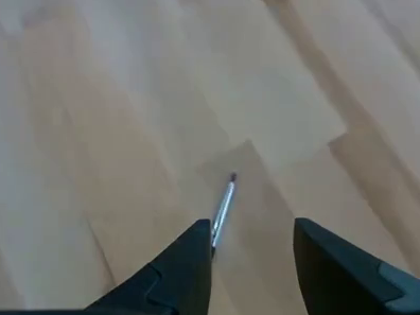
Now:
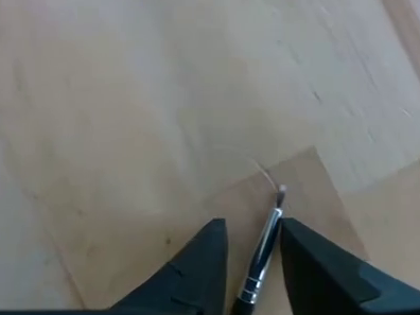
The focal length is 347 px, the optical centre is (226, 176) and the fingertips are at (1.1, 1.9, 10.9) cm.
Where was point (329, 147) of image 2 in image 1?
[260, 138]
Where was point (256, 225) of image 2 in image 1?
[216, 194]
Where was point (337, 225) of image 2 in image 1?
[271, 192]
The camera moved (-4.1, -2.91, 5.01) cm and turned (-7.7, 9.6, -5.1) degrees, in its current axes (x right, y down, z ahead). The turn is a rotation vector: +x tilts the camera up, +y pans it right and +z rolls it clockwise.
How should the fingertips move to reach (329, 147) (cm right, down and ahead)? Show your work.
In image 1: (260, 138)
Lens distortion: small
Corrected for the turn = (260, 138) rotated by (7.7, -9.6, 5.1) degrees = (207, 91)
Shift in x = 207 - 329 = -122 px
Pixels from centre = 207 - 226 = -19 px
Depth = (focal length · move right - pixels from centre · move ahead) / shift = (347 · (-4.1) - (-19) · 5.01) / (-122) = (-1422.7 - (-95.19)) / (-122) = -1327.51 / (-122) = 10.9 cm
Right of the camera = (x - centre x) · depth / focal length = (329 - 226) · 10.9 / 347 = 3.2 cm
Down from the camera = (y - centre y) · depth / focal length = (147 - 176) · 10.9 / 347 = -0.9 cm
From the fingertips = (right, down, depth) - fingertips = (3.2, -0.9, 10.9) - (1.1, 1.9, 10.9) = (2.1, -2.8, 0.0) cm
Would the fingertips close on that exact spot? no
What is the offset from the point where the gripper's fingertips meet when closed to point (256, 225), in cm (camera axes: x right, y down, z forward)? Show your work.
In image 1: (216, 194)
Lens distortion: small
Corrected for the turn = (216, 194) rotated by (7.7, -9.6, 5.1) degrees = (157, 144)
Shift in x = 157 - 256 = -99 px
Pixels from centre = 157 - 226 = -69 px
Depth = (focal length · move right - pixels from centre · move ahead) / shift = (347 · (-4.1) - (-69) · 5.01) / (-99) = (-1422.7 - (-345.69)) / (-99) = -1077.01 / (-99) = 10.9 cm
Right of the camera = (x - centre x) · depth / focal length = (256 - 226) · 10.9 / 347 = 0.9 cm
Down from the camera = (y - centre y) · depth / focal length = (225 - 176) · 10.9 / 347 = 1.5 cm
From the fingertips = (right, down, depth) - fingertips = (0.9, 1.5, 10.9) - (1.1, 1.9, 10.9) = (-0.2, -0.4, 0.0) cm
Would the fingertips close on that exact spot? yes
